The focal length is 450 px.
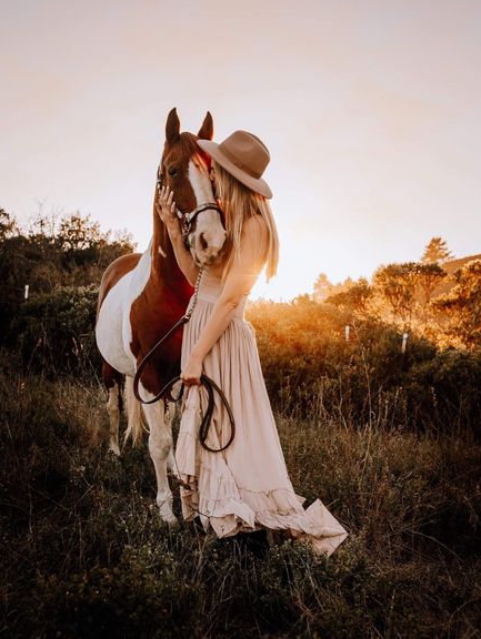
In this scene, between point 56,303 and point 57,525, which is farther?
point 56,303

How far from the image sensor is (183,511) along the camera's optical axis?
7.89 ft

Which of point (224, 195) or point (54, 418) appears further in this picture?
point (54, 418)

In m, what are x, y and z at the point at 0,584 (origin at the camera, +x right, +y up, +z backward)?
(-1.05, -1.16, -2.00)

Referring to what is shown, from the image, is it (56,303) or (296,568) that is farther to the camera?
(56,303)

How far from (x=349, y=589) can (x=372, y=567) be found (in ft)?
0.70

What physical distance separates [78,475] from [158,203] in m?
2.00

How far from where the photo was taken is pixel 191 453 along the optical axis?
2.26 meters

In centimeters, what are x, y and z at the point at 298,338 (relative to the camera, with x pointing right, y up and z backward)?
(83, -28, -649)

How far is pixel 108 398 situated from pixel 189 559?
106 inches

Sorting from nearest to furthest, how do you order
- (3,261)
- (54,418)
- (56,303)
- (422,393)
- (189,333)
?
(189,333) < (54,418) < (422,393) < (56,303) < (3,261)

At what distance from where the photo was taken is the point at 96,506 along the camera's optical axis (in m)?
2.84

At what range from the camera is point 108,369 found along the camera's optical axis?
481 centimetres

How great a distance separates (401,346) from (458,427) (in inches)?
64.0

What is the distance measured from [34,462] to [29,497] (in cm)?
37

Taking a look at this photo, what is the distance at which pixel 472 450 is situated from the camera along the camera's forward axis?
4.10m

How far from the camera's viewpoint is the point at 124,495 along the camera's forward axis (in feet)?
10.9

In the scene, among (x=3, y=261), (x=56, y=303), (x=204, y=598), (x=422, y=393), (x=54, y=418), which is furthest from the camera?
(x=3, y=261)

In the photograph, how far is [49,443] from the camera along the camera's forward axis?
3780 mm

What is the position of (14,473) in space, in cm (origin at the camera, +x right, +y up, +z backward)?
(-151, -103, -305)

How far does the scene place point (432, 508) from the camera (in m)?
3.25

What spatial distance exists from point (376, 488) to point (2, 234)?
12496mm

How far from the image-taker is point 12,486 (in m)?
2.98
